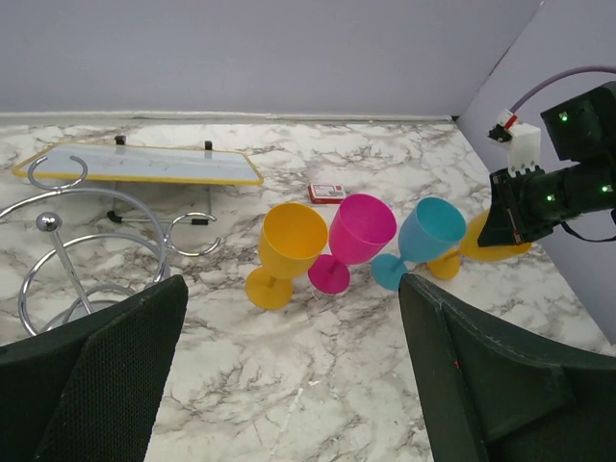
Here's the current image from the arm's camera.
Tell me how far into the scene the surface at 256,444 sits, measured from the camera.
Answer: about 46.8 centimeters
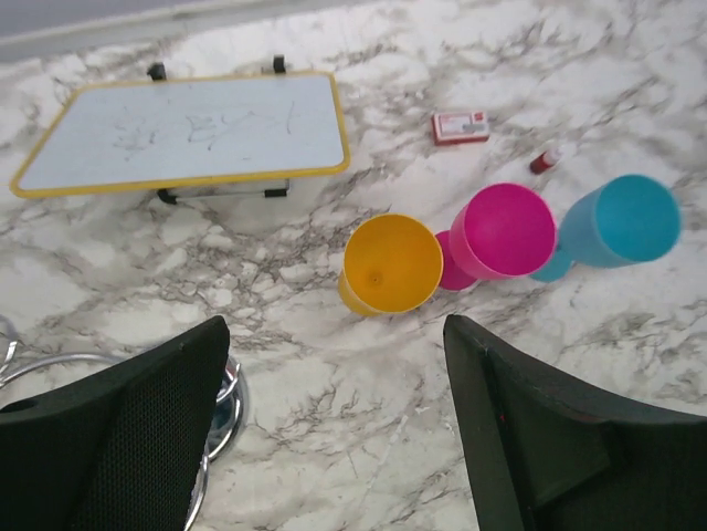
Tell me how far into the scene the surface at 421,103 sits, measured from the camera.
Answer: about 56.1 centimeters
